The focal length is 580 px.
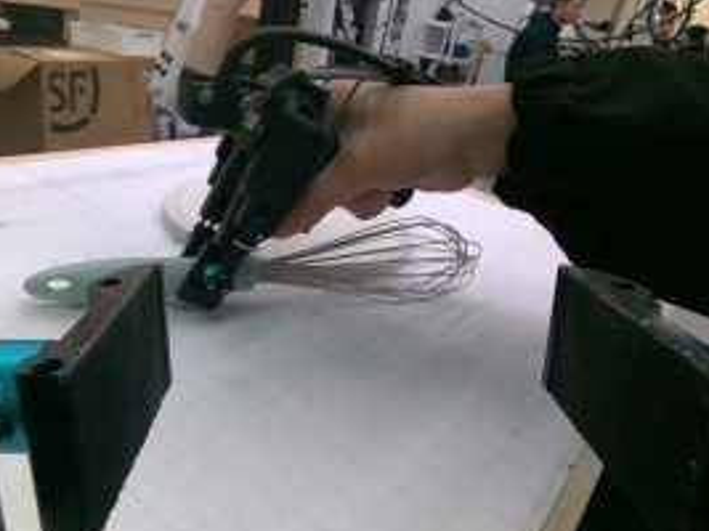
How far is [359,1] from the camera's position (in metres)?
3.66

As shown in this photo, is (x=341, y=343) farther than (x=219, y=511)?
Yes

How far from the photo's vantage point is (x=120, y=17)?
8.937 ft

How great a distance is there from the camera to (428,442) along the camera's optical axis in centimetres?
27.1

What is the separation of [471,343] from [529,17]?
13.309 feet

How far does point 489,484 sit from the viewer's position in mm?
254

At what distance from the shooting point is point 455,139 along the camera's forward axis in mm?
306

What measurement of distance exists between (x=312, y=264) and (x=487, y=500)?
7.94 inches

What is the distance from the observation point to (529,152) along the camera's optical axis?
0.30 meters

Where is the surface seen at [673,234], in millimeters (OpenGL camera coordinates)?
(154, 15, -294)

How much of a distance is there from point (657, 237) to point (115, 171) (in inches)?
17.80

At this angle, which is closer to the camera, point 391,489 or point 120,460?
point 120,460

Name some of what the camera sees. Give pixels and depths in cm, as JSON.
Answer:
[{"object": "whisk", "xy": [272, 272], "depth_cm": 38.6}]

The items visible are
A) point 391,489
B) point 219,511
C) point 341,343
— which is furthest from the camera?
point 341,343

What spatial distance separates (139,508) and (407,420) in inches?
5.19

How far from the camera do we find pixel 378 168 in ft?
1.01

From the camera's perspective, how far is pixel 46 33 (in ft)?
8.02

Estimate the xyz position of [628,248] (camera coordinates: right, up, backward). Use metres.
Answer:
(0.137, 0.008, -0.305)
